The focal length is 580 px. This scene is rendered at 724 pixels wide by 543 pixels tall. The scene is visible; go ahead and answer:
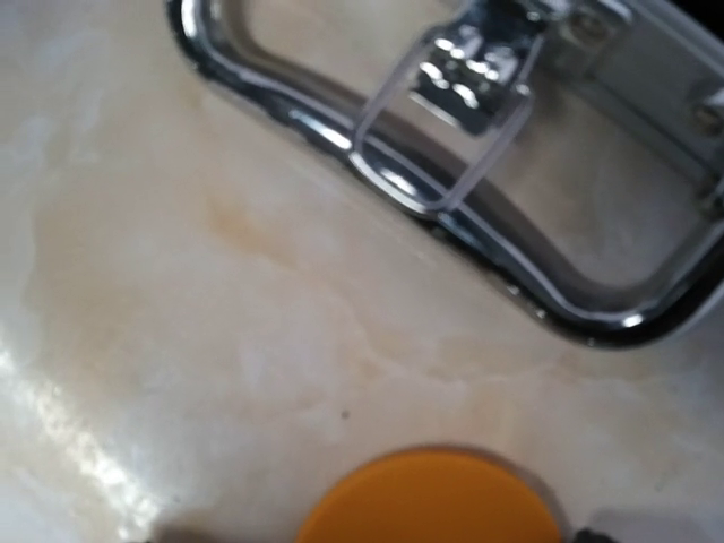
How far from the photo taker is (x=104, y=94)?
0.103 meters

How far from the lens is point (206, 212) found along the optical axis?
0.100 metres

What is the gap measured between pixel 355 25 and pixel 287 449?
7.7 cm

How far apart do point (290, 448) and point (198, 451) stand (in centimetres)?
1.6

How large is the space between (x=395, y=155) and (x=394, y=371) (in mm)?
36

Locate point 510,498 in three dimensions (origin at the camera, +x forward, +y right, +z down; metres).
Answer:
(0.092, 0.026, 0.038)

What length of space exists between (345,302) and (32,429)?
2.51 inches

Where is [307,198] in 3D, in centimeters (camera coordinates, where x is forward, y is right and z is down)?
(10.0, -0.9, -1.3)

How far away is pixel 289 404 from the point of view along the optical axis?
9.8 centimetres

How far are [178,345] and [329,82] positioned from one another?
54 mm

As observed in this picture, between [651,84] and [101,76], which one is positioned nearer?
[651,84]

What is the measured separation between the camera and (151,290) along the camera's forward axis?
99 mm

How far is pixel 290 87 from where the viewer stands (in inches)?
3.65

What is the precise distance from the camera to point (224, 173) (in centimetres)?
10.1

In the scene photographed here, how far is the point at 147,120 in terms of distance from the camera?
10.2 cm

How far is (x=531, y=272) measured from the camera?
0.088 meters

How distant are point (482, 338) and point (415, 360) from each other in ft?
0.040

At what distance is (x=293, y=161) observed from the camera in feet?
0.331

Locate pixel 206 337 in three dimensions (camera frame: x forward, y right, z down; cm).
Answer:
(9.9, -2.6, 1.1)
